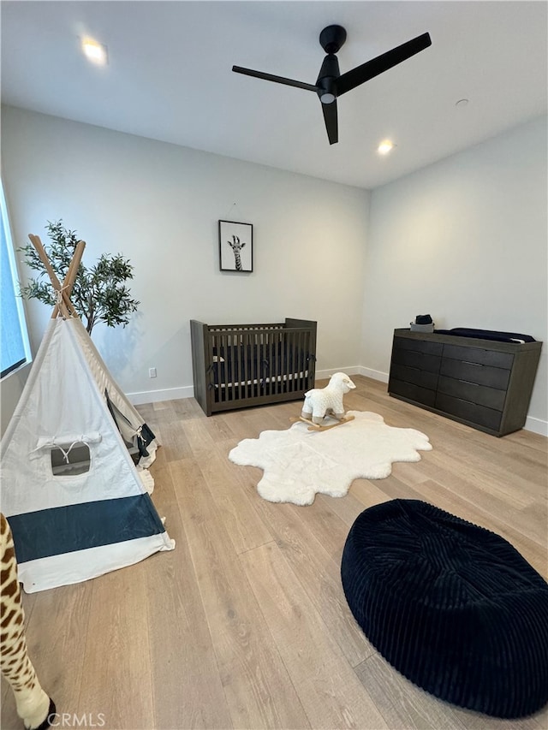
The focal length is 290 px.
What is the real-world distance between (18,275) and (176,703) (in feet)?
10.7

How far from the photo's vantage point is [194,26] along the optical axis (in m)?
1.70

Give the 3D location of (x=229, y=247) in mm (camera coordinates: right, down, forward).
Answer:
(-540, -1409, 3465)

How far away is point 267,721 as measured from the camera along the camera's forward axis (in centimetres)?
87

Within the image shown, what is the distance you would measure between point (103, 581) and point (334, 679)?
1017 millimetres

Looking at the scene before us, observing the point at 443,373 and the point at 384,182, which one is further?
the point at 384,182

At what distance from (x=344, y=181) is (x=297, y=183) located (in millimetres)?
707

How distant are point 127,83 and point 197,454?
2.88 meters

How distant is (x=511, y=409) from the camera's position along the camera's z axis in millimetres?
2641

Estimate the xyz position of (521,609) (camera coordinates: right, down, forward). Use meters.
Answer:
(0.77, 0.76, 0.90)

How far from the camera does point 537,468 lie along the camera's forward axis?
2.18 m

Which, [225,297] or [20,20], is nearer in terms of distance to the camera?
[20,20]

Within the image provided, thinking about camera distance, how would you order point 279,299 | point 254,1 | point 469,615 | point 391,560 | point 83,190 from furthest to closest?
point 279,299, point 83,190, point 254,1, point 391,560, point 469,615

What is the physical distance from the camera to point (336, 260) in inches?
167

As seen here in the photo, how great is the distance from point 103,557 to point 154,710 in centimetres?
68

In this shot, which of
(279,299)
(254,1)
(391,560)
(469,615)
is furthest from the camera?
(279,299)

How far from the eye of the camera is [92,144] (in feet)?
9.08

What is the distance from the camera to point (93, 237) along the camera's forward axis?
2898mm

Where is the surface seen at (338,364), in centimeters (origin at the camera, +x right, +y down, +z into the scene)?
(104, -1, 464)

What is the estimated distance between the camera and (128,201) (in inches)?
117

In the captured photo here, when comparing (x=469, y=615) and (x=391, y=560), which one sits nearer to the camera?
(x=469, y=615)

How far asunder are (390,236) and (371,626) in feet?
14.2

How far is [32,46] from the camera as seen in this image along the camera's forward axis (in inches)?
72.7
